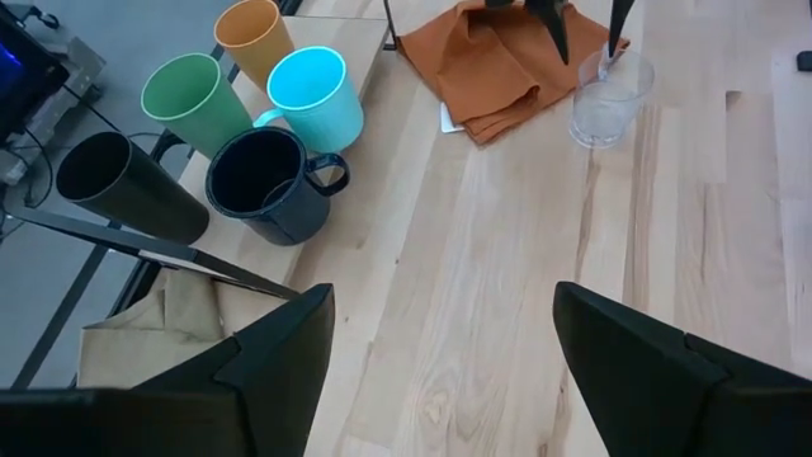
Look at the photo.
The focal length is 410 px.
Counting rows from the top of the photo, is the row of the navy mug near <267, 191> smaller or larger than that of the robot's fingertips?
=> Smaller.
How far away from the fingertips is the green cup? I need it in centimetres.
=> 38 centimeters.
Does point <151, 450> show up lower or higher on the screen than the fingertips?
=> Lower.
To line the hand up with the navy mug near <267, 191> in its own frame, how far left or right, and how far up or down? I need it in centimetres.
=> 17 centimeters to the left and 6 centimeters down.
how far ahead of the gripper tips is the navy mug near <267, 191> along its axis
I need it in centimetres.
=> 36 centimeters.
